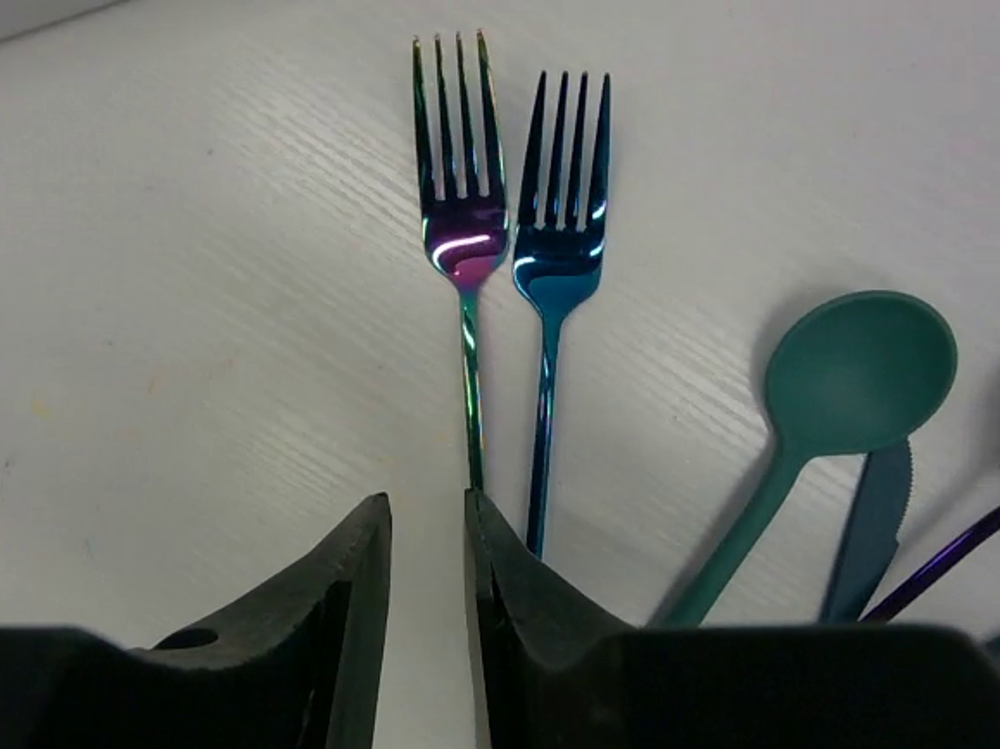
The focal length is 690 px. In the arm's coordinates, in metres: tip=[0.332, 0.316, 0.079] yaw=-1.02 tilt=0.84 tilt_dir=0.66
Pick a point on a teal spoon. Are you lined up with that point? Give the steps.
Teal spoon: pixel (864, 370)
Spot straight below the gripper: (451, 479)
Gap right in the image ≈ 0.106 m
Gap up in the image ≈ 0.029 m
Image right, in the arm's axes = (cos(yaw), sin(yaw)) = (cos(-1.02), sin(-1.02)) = (0.523, -0.852)
Image up, in the arm's axes = (-sin(yaw), cos(yaw)) = (0.852, 0.523)
Move = gap right × image right + gap up × image up = 0.106 × (0.523, -0.852) + 0.029 × (0.852, 0.523) = (0.080, -0.075) m
Target = tip + move = (0.332, 0.316) + (0.080, -0.075) = (0.412, 0.241) m
Distance to move = √(0.080² + (-0.075)²) = 0.110 m
Lined up (within 0.02 m)? 0.110 ≥ 0.02, so no
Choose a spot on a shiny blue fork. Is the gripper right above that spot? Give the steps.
Shiny blue fork: pixel (556, 259)
Spot straight below the gripper: (451, 479)
Gap right in the image ≈ 0.029 m
Gap up in the image ≈ 0.059 m
Image right, in the arm's axes = (cos(yaw), sin(yaw)) = (cos(-1.02), sin(-1.02)) = (0.523, -0.852)
Image up, in the arm's axes = (-sin(yaw), cos(yaw)) = (0.852, 0.523)
Move = gap right × image right + gap up × image up = 0.029 × (0.523, -0.852) + 0.059 × (0.852, 0.523) = (0.065, 0.006) m
Target = tip + move = (0.332, 0.316) + (0.065, 0.006) = (0.397, 0.322) m
Distance to move = √(0.065² + 0.006²) = 0.065 m
Lined up (within 0.02 m)? 0.065 ≥ 0.02, so no
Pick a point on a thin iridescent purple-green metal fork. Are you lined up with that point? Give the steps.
Thin iridescent purple-green metal fork: pixel (465, 225)
Spot straight below the gripper: (451, 479)
Gap right in the image ≈ 0.005 m
Gap up in the image ≈ 0.070 m
Image right, in the arm's axes = (cos(yaw), sin(yaw)) = (cos(-1.02), sin(-1.02)) = (0.523, -0.852)
Image up, in the arm's axes = (-sin(yaw), cos(yaw)) = (0.852, 0.523)
Move = gap right × image right + gap up × image up = 0.005 × (0.523, -0.852) + 0.070 × (0.852, 0.523) = (0.062, 0.032) m
Target = tip + move = (0.332, 0.316) + (0.062, 0.032) = (0.394, 0.348) m
Distance to move = √(0.062² + 0.032²) = 0.070 m
Lined up (within 0.02 m)? 0.070 ≥ 0.02, so no
